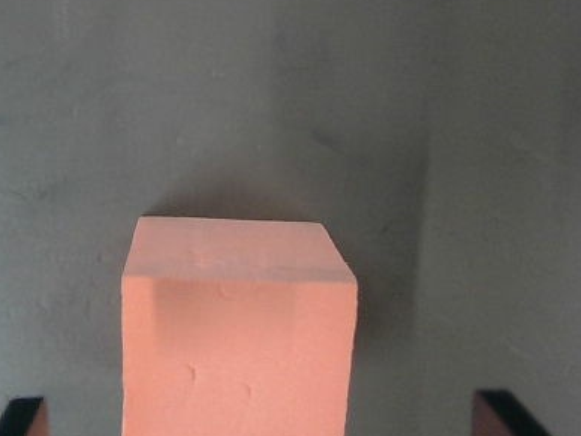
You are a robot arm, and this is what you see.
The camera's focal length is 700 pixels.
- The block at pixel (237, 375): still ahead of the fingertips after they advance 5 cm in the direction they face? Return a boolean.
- False
